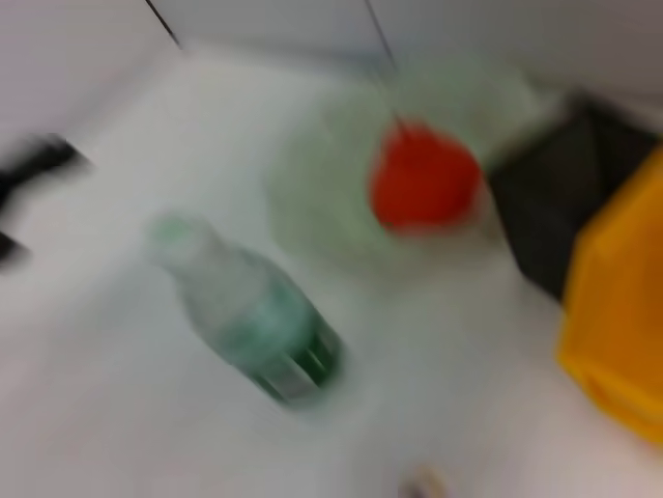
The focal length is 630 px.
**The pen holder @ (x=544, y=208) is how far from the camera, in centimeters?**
That's 31.1 cm.

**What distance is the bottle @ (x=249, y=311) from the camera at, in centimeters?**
Somewhere near 32.8 cm.

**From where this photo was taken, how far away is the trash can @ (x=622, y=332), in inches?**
Estimated at 12.9 in.

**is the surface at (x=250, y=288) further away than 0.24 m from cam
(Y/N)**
Y

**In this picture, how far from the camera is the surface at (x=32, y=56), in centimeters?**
79.9 cm from the camera.

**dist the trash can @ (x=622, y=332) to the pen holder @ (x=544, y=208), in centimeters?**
It comes to 8.0 cm.

